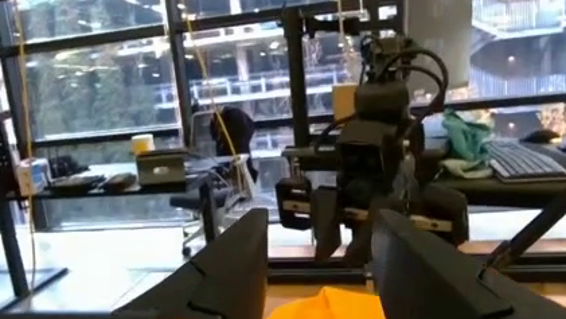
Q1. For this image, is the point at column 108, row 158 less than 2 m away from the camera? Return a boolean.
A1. false

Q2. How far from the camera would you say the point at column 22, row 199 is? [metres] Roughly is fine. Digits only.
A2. 2.2

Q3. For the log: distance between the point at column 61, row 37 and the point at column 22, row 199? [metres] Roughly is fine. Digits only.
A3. 2.0

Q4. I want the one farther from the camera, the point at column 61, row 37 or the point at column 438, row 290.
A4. point at column 61, row 37

